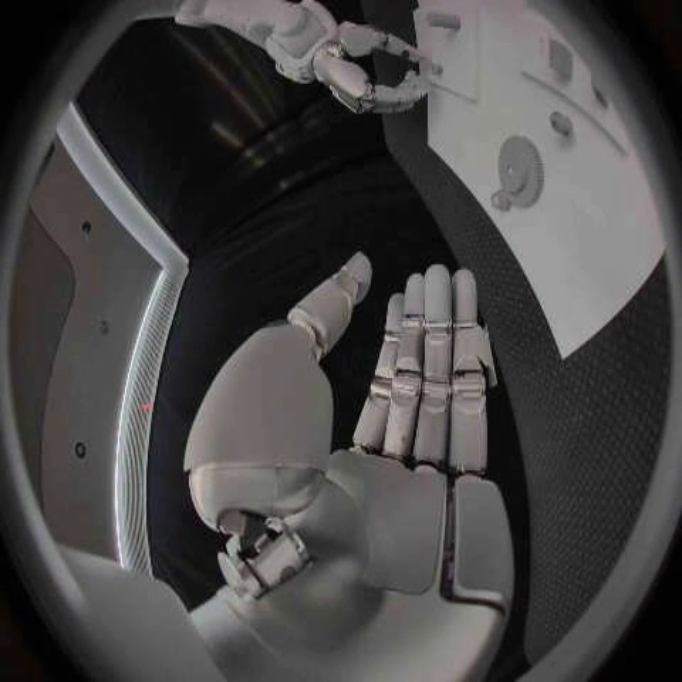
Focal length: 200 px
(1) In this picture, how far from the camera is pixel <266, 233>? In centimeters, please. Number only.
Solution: 113.8
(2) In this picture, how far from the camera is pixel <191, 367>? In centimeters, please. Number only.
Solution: 100.6
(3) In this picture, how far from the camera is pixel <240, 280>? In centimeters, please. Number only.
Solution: 106.7
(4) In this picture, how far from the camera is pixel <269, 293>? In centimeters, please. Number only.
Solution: 93.7
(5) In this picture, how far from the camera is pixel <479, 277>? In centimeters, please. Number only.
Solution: 27.5
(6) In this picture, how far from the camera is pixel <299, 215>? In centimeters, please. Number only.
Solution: 108.2
